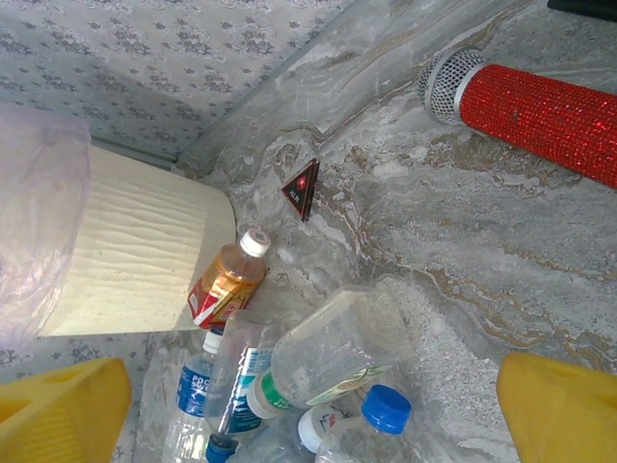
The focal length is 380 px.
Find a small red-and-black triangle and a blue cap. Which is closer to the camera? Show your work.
Small red-and-black triangle: pixel (299, 190), depth ≈ 41.1 cm
Blue cap: pixel (387, 409), depth ≈ 24.2 cm
Comparison: 24.2 < 41.1
Closer to the camera: blue cap
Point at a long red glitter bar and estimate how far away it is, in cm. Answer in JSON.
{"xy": [555, 120], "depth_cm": 19.1}
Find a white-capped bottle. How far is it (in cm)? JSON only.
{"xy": [187, 431], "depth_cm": 51.2}
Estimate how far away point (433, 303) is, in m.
0.270
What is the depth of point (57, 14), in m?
0.468
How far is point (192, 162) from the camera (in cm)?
71.8
